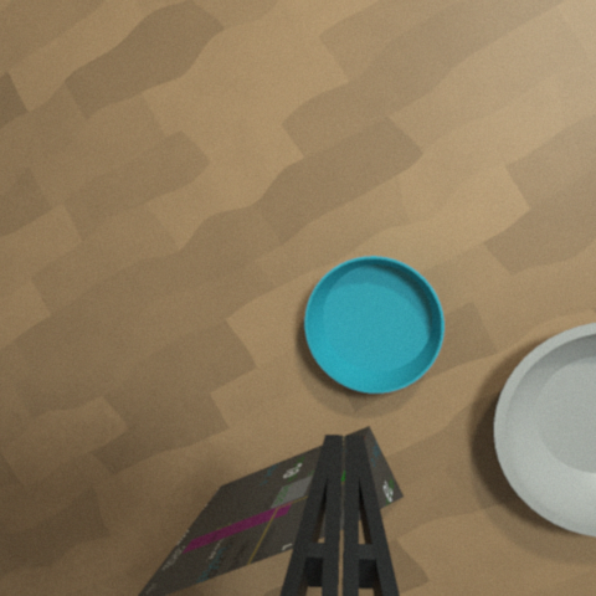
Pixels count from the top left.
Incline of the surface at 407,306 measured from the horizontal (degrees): 0
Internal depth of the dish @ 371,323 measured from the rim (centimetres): 1.5
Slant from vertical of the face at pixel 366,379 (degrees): 17
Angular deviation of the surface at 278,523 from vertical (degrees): 0
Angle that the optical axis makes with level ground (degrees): 74
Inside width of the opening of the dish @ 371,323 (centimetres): 5.8
